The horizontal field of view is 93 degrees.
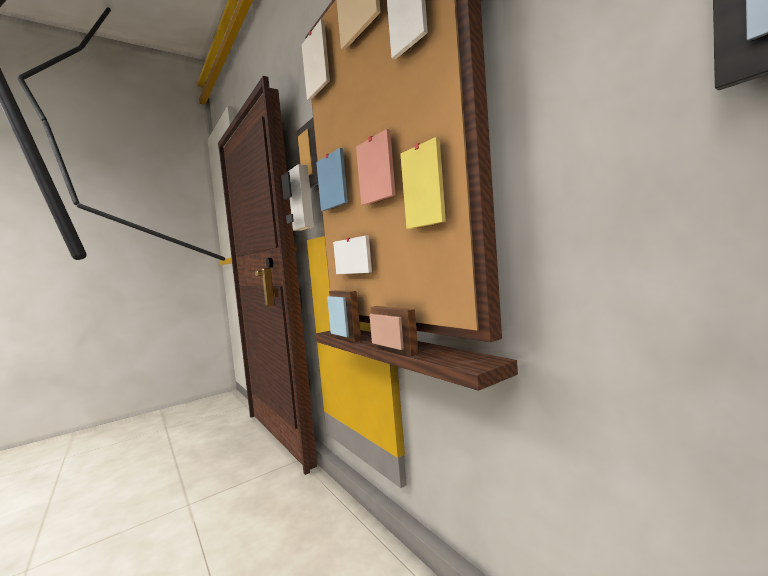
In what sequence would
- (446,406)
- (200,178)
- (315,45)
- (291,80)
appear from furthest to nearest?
1. (200,178)
2. (291,80)
3. (315,45)
4. (446,406)

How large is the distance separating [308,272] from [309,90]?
3.100ft

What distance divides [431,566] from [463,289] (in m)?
1.09

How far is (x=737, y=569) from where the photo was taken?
679 millimetres

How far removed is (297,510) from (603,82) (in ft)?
6.55

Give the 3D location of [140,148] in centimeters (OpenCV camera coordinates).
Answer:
(-212.4, -121.7, 319.3)

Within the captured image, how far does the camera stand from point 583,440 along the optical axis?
890 mm

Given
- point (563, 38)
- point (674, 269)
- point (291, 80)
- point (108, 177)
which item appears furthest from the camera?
point (108, 177)

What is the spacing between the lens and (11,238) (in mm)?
2734

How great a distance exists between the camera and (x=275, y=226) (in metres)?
2.06

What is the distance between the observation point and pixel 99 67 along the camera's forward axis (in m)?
3.02

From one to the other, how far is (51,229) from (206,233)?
110.8 centimetres

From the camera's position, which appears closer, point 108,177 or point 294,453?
point 294,453

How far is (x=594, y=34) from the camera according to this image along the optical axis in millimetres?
772

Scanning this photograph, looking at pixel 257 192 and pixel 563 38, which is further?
pixel 257 192

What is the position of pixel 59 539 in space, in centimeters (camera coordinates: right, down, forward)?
(-150.3, 116.5, 169.5)

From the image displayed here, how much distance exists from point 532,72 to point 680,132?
0.37 metres

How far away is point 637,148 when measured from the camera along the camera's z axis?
73.3cm

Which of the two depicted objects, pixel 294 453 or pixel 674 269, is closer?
pixel 674 269

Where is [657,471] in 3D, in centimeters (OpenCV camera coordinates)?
(57.4, 38.5, 76.8)

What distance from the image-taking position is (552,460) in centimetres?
96.5

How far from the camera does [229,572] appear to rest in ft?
4.67

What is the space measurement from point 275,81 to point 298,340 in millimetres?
1531
